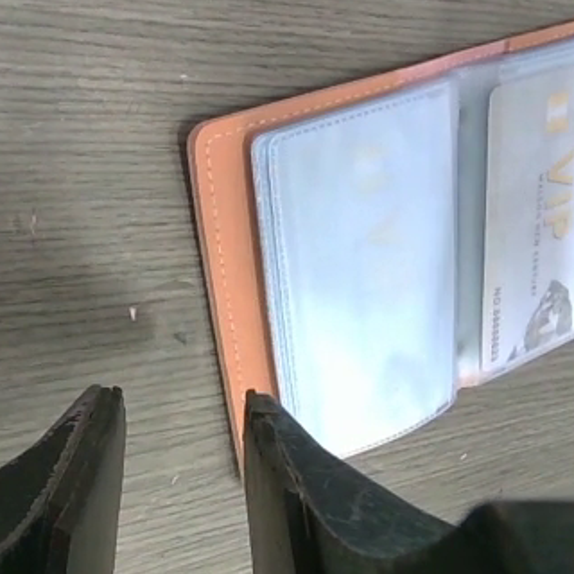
To center on the white credit card at pixel x=556, y=126, the arm must translate right.
Counting only the direction the gripper points, the white credit card at pixel x=556, y=126 is ahead of the jaw tips by 8.8 cm.
